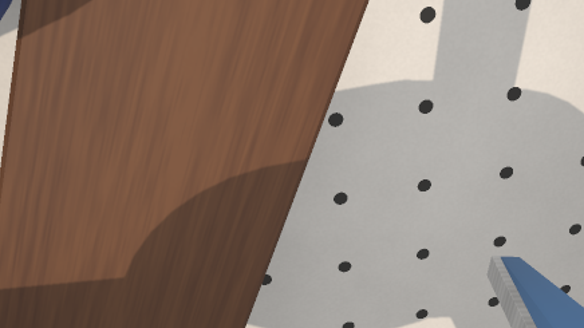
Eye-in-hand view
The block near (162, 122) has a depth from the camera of 8 cm.
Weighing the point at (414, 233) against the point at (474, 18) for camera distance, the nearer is the point at (474, 18).
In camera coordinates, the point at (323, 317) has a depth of 13 cm.
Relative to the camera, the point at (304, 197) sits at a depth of 12 cm.
